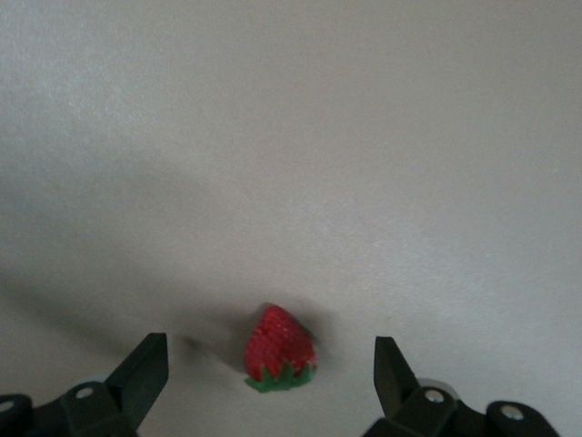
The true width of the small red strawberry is 0.029 m.
